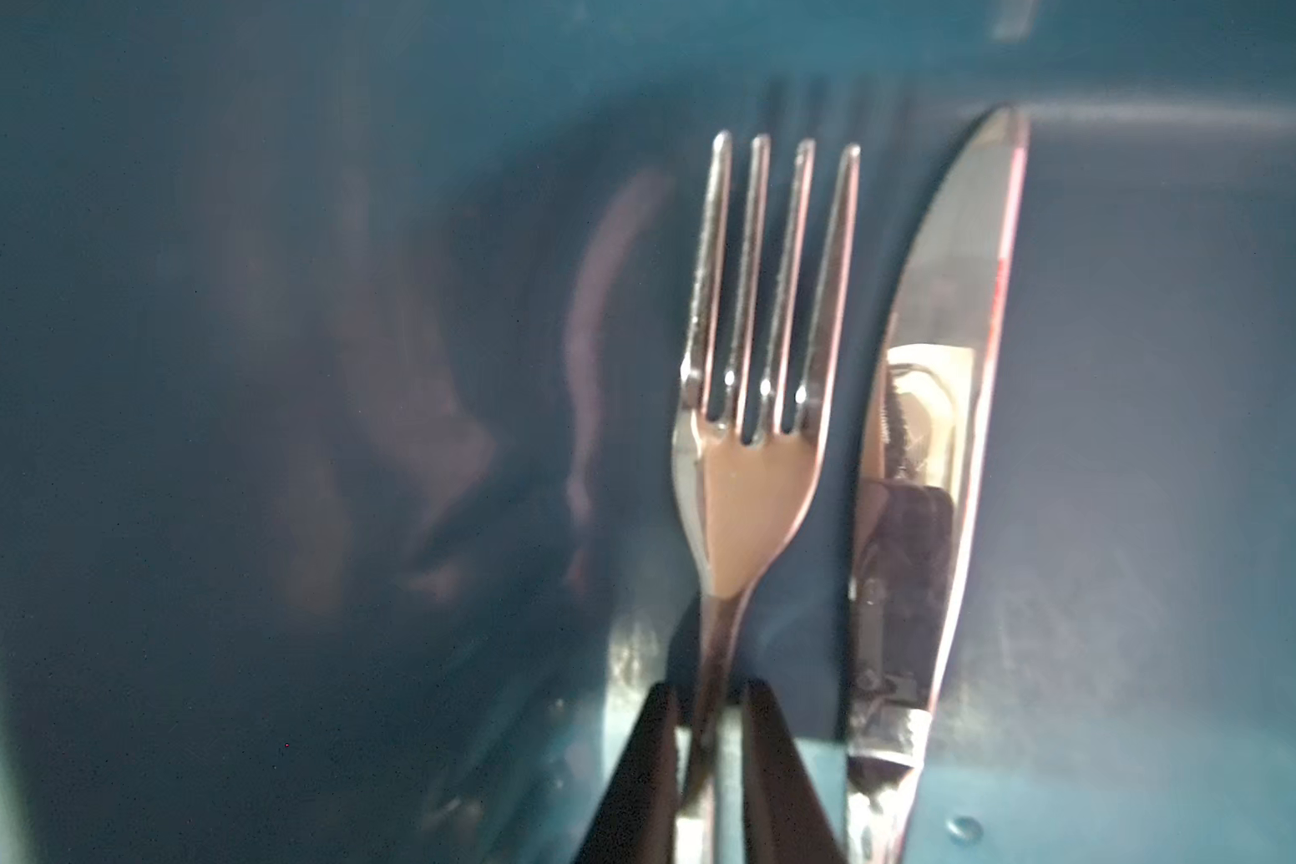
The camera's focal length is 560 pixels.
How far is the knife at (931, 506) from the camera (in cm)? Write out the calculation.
Real size ~ 1.8 cm
Opposite edges: (857, 496), (975, 513)
Apparent size = sqrt((975 - 857)**2 + (513 - 496)**2) = 119 px
Depth = focal length * real size / apparent size = 560 * 1.8 / 119 = 8.5 cm
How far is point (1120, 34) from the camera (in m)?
0.068
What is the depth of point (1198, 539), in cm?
8.1
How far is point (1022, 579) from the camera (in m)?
0.086
